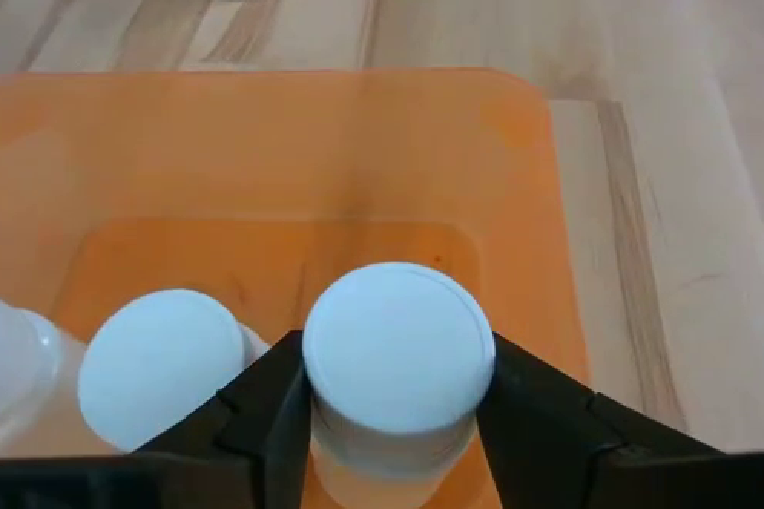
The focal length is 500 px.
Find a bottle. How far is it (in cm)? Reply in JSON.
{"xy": [396, 331], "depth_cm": 9.2}
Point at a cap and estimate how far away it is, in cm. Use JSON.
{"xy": [164, 354], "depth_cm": 10.3}
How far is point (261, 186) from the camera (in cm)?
20.6
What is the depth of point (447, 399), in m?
0.085
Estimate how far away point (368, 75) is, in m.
0.152
